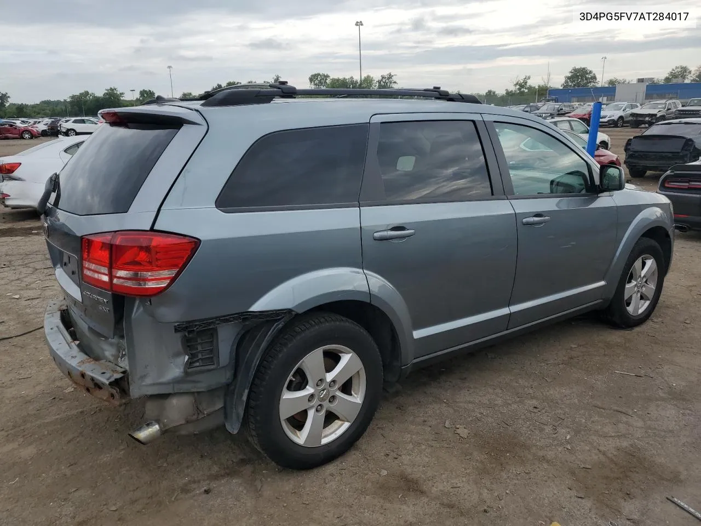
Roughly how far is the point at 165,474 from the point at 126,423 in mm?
623

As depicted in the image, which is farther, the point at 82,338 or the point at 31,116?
the point at 31,116

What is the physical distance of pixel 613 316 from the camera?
181 inches

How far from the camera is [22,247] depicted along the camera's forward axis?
25.7ft

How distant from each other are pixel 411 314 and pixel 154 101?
193cm

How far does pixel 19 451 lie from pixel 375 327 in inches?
80.7

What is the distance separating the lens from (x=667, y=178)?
806cm

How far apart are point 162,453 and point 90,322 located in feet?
2.90

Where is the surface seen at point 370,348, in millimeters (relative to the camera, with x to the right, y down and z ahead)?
(104, 442, 2887)

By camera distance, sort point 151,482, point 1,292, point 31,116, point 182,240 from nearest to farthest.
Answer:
point 182,240 < point 151,482 < point 1,292 < point 31,116

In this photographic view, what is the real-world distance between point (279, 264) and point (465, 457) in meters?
1.45

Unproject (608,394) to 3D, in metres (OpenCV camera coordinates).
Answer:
(1.68, 0.86, 3.63)

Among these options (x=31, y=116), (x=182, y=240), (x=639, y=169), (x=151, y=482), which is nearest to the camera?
(x=182, y=240)

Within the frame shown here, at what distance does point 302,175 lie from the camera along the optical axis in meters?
2.71

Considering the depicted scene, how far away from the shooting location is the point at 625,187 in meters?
4.45

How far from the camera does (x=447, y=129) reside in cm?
335

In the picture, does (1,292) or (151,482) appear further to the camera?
(1,292)

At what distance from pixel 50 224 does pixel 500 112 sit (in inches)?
109

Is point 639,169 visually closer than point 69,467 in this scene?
No

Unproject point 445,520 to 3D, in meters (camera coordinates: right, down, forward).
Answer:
(0.43, 1.15, 2.50)

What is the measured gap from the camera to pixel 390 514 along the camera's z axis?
2.53m

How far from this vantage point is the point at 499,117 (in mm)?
3619

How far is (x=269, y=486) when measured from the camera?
2727 millimetres
